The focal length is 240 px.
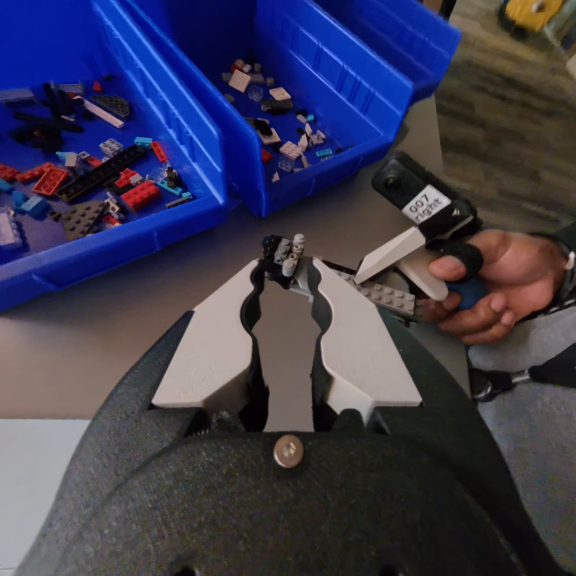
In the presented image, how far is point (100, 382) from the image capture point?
0.594 feet

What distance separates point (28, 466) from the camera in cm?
15.3

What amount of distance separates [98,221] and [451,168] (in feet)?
7.513

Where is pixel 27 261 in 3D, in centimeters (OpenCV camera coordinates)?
(-17.0, -1.8, 15.8)

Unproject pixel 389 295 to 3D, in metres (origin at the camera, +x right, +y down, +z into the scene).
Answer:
(0.074, 0.005, 0.177)

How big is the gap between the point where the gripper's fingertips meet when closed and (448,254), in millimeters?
128

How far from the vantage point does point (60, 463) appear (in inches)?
6.19

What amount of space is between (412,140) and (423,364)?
0.464m

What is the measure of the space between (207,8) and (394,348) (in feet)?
1.541

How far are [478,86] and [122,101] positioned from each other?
3.631 m

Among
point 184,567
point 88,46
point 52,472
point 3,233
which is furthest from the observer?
point 88,46

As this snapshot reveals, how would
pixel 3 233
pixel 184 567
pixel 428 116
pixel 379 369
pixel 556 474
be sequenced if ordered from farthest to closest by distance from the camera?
1. pixel 428 116
2. pixel 3 233
3. pixel 556 474
4. pixel 379 369
5. pixel 184 567

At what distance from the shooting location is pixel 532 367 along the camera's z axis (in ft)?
0.677

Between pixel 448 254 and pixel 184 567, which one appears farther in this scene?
pixel 448 254

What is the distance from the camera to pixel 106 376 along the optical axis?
0.184 m

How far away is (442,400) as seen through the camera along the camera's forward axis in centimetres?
6.3

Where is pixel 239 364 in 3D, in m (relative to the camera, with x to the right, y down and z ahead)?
(-0.015, 0.023, 0.074)

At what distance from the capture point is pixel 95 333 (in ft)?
0.636

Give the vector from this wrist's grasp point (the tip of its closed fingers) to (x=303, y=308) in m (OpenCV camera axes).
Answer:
(0.015, 0.037, 0.089)

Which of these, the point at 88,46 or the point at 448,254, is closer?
the point at 448,254

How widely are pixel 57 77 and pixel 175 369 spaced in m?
0.419

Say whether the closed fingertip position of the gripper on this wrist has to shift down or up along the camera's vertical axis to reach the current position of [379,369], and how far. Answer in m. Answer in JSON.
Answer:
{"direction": "down", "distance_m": 0.040}

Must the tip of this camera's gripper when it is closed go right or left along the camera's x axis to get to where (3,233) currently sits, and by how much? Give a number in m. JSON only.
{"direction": "left", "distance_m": 0.235}

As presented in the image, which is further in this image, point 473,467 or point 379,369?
point 379,369

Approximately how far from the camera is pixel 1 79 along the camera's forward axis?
0.262 m

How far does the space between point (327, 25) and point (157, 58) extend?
222 mm

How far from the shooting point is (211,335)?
83 mm
